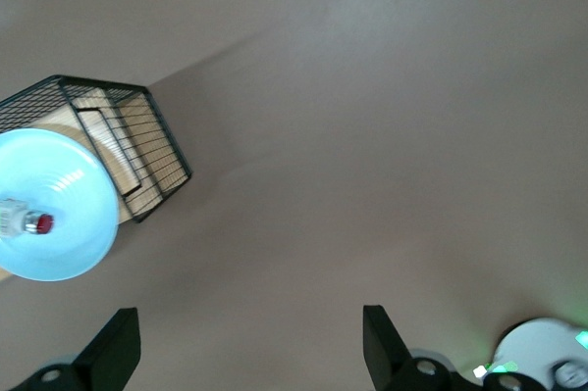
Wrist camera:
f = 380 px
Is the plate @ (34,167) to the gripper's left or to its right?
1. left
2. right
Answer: 1. left
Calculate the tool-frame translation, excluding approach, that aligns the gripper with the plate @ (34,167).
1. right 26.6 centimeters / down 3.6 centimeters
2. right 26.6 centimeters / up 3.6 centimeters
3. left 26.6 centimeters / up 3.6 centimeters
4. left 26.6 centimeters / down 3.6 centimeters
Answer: 3. left 26.6 centimeters / up 3.6 centimeters
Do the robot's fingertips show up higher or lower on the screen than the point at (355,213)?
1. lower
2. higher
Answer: 1. lower
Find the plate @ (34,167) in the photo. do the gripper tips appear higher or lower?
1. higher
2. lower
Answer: 2. lower
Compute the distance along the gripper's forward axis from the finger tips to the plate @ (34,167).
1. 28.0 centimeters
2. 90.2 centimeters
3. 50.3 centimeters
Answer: 1. 28.0 centimeters
